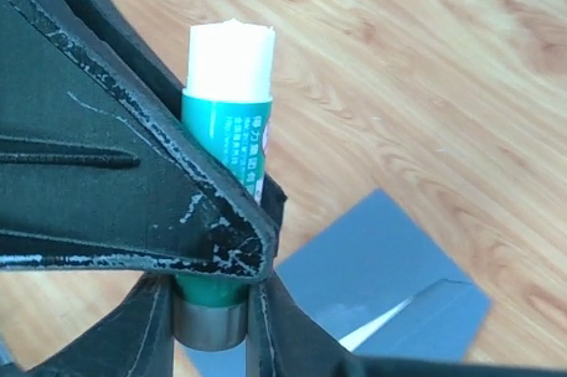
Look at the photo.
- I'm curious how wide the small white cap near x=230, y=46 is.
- 0.017 m
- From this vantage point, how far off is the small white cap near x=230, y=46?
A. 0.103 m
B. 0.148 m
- A.
